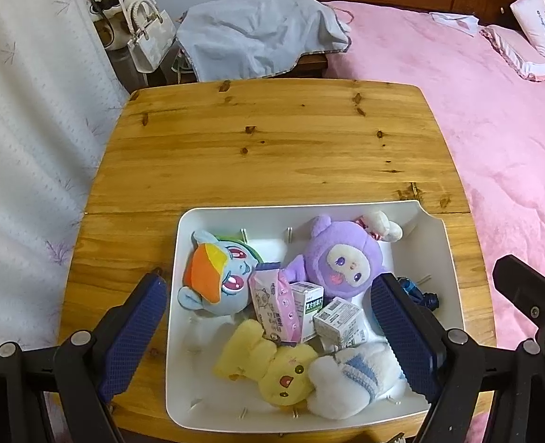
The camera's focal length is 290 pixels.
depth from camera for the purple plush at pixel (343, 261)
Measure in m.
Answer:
0.307 meters.
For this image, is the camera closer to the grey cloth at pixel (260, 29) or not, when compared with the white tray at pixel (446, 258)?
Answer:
Nope.
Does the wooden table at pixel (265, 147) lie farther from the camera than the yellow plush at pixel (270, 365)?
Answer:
Yep.
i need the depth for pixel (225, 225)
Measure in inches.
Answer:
13.9 inches.
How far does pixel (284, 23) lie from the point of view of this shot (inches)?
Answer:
30.1 inches.
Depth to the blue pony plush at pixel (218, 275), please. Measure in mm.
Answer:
292 millimeters.
